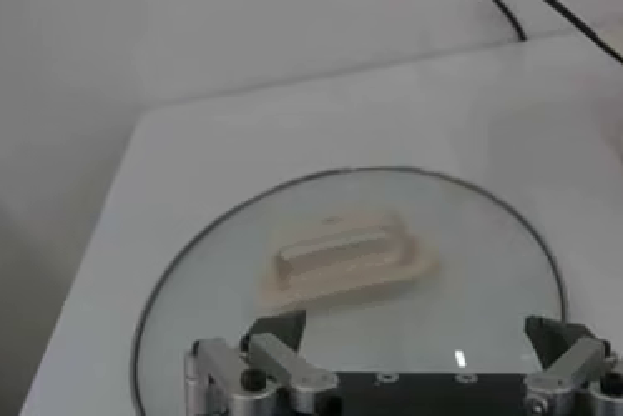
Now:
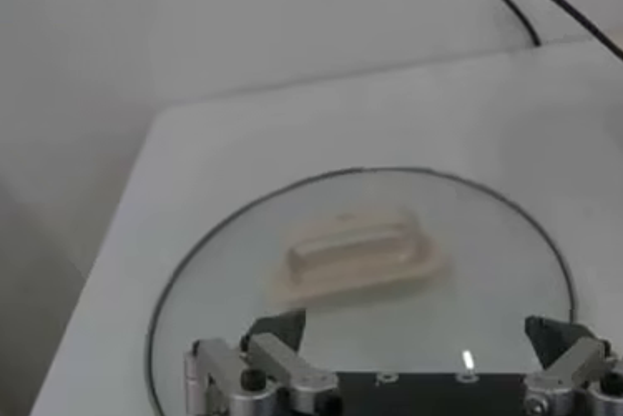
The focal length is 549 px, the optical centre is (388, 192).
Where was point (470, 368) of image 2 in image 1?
[465, 368]
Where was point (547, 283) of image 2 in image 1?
[537, 283]
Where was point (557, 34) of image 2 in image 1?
[542, 28]
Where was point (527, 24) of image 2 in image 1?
[512, 18]
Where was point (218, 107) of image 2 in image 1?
[201, 109]
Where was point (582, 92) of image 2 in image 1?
[568, 86]
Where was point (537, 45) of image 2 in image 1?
[522, 40]
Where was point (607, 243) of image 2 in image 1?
[596, 239]
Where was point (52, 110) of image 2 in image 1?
[31, 116]
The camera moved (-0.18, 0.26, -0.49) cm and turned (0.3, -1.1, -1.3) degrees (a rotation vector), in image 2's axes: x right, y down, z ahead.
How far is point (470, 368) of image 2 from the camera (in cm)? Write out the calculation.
Same point in image 1: (465, 368)
Lens distortion: small
Corrected for the turn = (465, 368) rotated by (-0.3, 1.1, 1.3) degrees = (472, 374)
Disparity in y = 374 − 368 = 6 px, too small to triangulate
Depth by eye ≈ 31.5 cm
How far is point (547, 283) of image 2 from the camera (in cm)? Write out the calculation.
Same point in image 1: (537, 283)
Lens distortion: small
Corrected for the turn = (537, 283) rotated by (-0.3, 1.1, 1.3) degrees = (546, 290)
Disparity in y = 290 − 283 = 7 px, too small to triangulate
Depth by eye ≈ 35.8 cm
